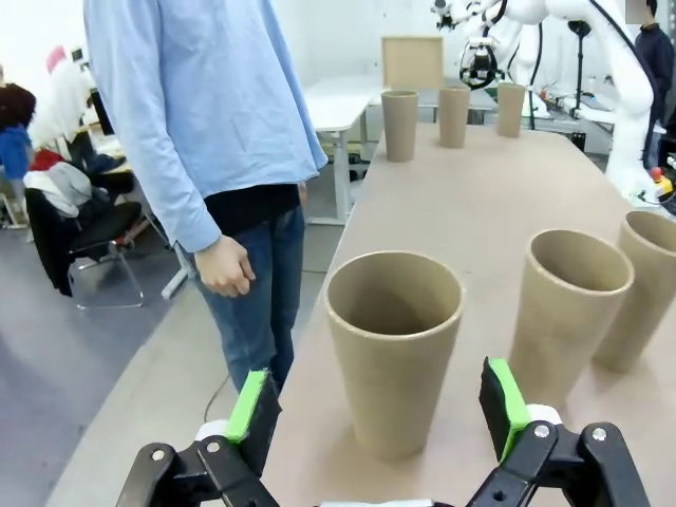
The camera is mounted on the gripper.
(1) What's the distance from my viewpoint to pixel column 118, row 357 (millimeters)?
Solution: 1585 millimeters
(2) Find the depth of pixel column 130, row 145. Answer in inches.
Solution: 19.6 inches
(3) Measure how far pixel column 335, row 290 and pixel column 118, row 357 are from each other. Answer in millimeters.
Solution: 1762 millimeters
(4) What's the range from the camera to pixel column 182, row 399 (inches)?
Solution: 54.1 inches
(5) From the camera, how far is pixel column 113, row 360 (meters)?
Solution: 1.566 meters
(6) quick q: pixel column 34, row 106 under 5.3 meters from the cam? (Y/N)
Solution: Y
